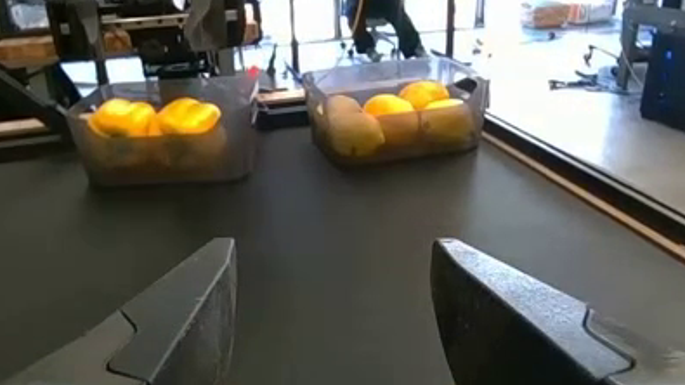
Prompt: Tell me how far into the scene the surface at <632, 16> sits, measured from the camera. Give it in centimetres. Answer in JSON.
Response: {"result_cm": 363.9}

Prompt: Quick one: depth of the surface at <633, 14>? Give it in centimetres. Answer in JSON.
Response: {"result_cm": 363.9}

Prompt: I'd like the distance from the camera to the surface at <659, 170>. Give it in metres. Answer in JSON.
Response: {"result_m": 2.869}

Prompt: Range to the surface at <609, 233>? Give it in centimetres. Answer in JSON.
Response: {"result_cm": 48.9}

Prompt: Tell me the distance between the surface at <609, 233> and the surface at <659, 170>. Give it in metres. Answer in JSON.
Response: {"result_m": 2.723}

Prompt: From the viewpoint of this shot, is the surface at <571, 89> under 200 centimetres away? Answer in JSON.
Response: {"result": false}

